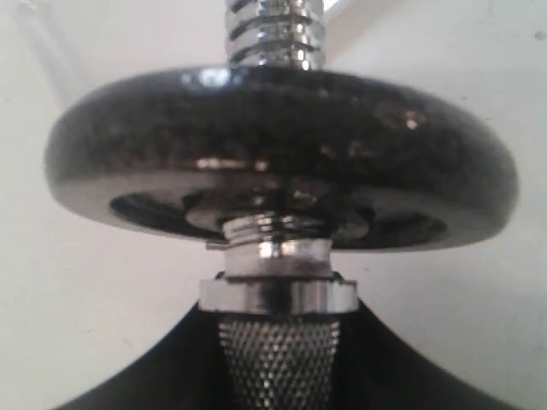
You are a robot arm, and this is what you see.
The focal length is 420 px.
Q1. what's the real distance pixel <544, 38> to pixel <544, 61>
Measure in metres.
A1. Close to 0.009 m.

Q2. What's the distance from my viewpoint to pixel <544, 61> (metres)?
A2. About 0.168 m.

Q3. Camera-to-pixel <544, 38> range (metres)?
A3. Roughly 0.169 m from the viewpoint.

